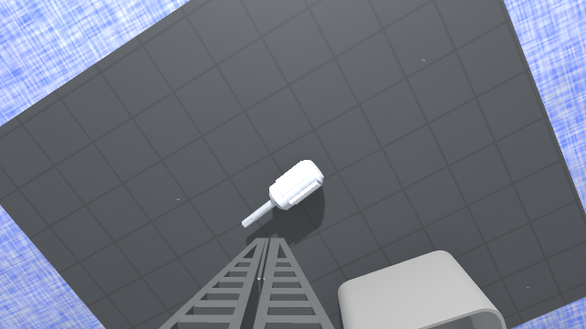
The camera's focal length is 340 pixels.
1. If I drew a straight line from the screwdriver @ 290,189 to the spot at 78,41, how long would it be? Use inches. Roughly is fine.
7 inches
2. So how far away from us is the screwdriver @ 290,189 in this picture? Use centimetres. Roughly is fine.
25 centimetres
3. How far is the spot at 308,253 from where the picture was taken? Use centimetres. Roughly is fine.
29 centimetres
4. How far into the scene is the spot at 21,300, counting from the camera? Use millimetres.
303 millimetres
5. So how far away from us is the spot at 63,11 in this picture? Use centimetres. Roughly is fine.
24 centimetres
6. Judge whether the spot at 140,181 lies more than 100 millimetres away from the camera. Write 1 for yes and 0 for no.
1
